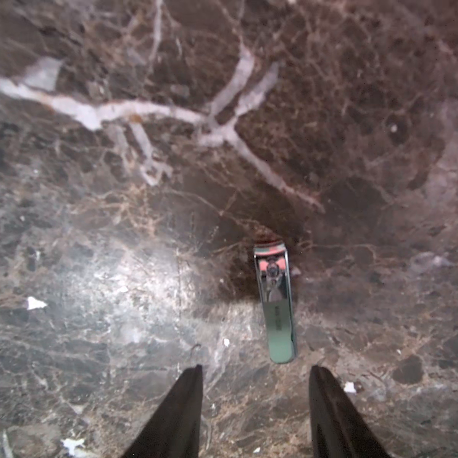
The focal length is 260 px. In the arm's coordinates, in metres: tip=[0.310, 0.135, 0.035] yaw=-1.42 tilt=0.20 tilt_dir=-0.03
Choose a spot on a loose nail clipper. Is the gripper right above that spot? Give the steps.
Loose nail clipper: at (276, 305)
Spot straight below the gripper: (253, 338)
Gap right in the picture ≈ 0.010 m
Gap up in the picture ≈ 0.017 m
Picture right, in the arm's axes = (cos(yaw), sin(yaw)) = (cos(-1.42), sin(-1.42)) = (0.150, -0.989)
Picture up, in the arm's axes = (-sin(yaw), cos(yaw)) = (0.989, 0.150)
Move = gap right * picture right + gap up * picture up = 0.010 * (0.150, -0.989) + 0.017 * (0.989, 0.150) = (0.018, -0.007) m
Goal = tip + move = (0.310, 0.135) + (0.018, -0.007) = (0.328, 0.128) m
Length of the move = sqrt(0.018^2 + (-0.007)^2) = 0.019 m
Lined up (within 0.02 m)? 0.019 < 0.02, so yes
